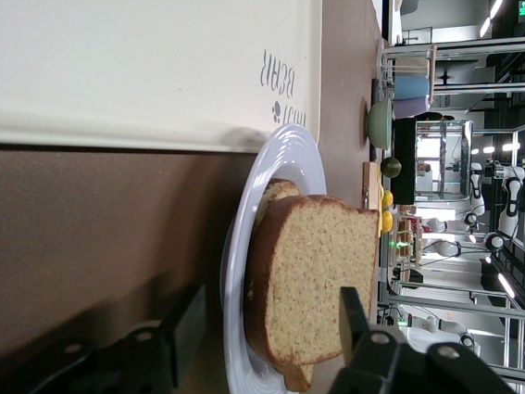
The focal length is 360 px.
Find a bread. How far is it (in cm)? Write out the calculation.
Pixel: (313, 244)
Opposite edges: (298, 365), (319, 195)
Size in pixels = √((319 − 298)² + (365 − 195)²) = 171 px
True size ≈ 10.8 cm
Distance = focal length × true size / size in pixels = 360 × 10.8 / 171 = 22.7 cm
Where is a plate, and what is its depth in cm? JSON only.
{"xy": [288, 156], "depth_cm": 26.9}
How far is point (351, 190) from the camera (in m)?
0.734
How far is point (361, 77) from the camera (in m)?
0.833
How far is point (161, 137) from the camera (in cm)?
17.5
